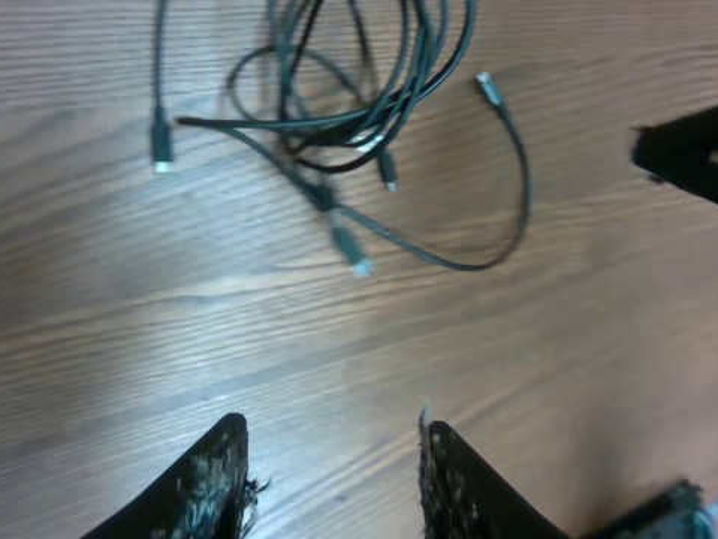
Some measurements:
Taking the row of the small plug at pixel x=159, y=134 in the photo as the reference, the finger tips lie below it.
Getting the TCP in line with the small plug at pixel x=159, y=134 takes 11.4 cm left and 1.5 cm up.
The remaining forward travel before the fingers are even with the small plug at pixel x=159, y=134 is 23.8 cm.
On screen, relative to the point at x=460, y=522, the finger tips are higher.
